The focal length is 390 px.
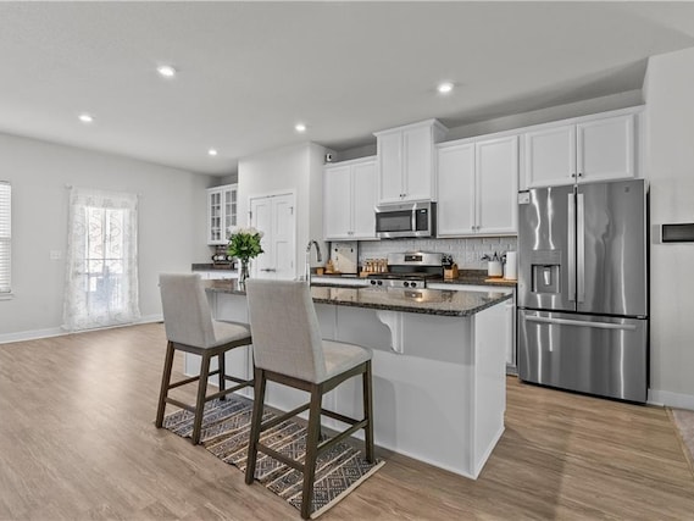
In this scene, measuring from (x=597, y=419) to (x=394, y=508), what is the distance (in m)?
1.87

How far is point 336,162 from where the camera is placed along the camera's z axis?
555 cm

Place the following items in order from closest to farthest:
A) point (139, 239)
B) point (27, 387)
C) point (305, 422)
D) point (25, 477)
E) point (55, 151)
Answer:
1. point (25, 477)
2. point (305, 422)
3. point (27, 387)
4. point (55, 151)
5. point (139, 239)

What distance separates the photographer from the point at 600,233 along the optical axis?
3.24 meters

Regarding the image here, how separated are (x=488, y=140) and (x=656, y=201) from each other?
1618 mm

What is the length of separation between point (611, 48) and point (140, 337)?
19.7ft

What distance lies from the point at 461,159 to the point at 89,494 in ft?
13.8

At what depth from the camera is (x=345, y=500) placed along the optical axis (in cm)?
184

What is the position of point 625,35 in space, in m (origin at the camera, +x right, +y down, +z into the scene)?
(1.96, -1.58, 2.77)

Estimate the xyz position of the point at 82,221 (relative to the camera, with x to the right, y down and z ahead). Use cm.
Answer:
(-391, -58, 569)

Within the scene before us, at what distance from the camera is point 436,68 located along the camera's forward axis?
3.24 meters

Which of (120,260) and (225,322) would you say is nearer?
(225,322)

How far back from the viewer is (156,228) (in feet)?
22.0

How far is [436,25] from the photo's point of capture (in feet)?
8.59

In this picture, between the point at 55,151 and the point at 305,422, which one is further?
the point at 55,151

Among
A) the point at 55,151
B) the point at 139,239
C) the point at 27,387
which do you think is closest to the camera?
the point at 27,387

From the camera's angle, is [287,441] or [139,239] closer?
[287,441]

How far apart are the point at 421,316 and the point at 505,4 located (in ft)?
6.48

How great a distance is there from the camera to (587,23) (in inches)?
103

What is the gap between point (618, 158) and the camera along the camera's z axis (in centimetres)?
344

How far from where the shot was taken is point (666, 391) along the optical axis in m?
3.07

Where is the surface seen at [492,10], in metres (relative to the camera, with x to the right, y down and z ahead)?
(0.91, -1.57, 2.46)

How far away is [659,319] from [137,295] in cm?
672
